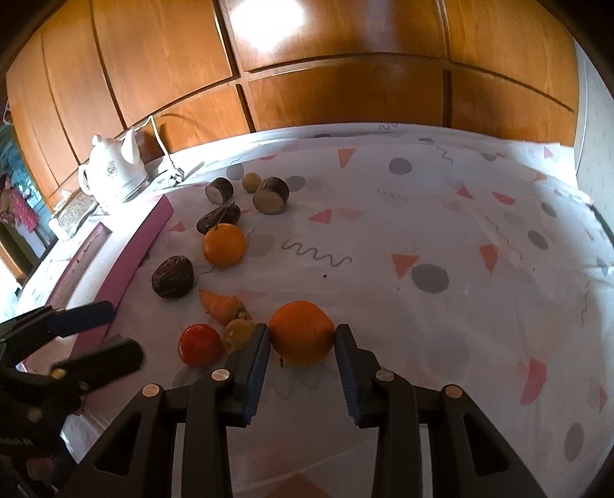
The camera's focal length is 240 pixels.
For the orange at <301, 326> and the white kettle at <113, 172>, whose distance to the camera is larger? the white kettle
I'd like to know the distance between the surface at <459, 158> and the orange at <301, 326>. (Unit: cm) 28.8 cm
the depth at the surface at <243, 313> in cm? 15.5 cm
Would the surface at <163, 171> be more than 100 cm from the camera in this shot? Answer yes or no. no
